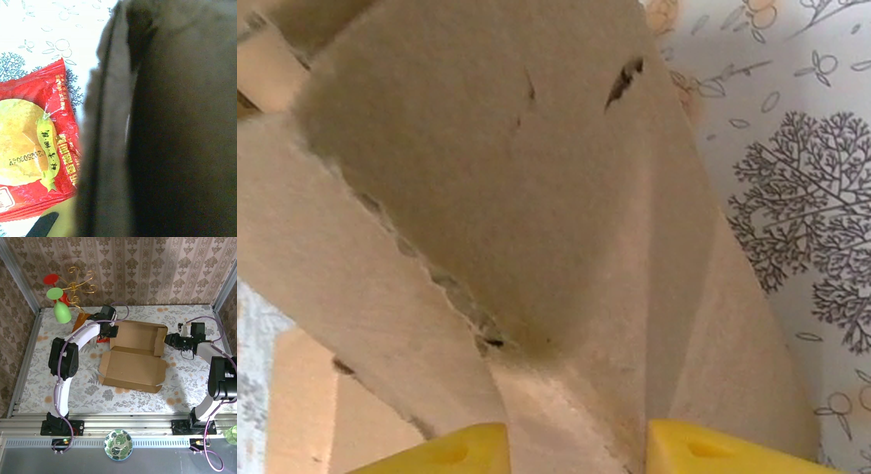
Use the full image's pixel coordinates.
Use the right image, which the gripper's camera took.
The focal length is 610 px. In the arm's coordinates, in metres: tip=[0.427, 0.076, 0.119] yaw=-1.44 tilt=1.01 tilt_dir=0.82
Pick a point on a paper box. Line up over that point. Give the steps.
Paper box: at (490, 128)
Going straight down, the gripper lands at: (784, 426)
Gap right in the picture: about 0.014 m (as if seen from straight overhead; perspective puts the point's pixel left of the landing spot)
Gap up in the picture: about 0.042 m
Picture right, in the arm's axes = (cos(yaw), sin(yaw)) = (cos(-1.44), sin(-1.44)) = (0.130, -0.991)
Picture up, in the arm's axes = (-sin(yaw), cos(yaw)) = (0.991, 0.130)
Move = gap right * picture right + gap up * picture up = 0.014 * (0.130, -0.991) + 0.042 * (0.991, 0.130) = (0.043, -0.008) m
Target = tip + move = (0.427, 0.076) + (0.043, -0.008) = (0.470, 0.068) m
Distance to move = sqrt(0.043^2 + (-0.008)^2) = 0.044 m
Lined up before moving (within 0.02 m)? 0.044 >= 0.02, so no
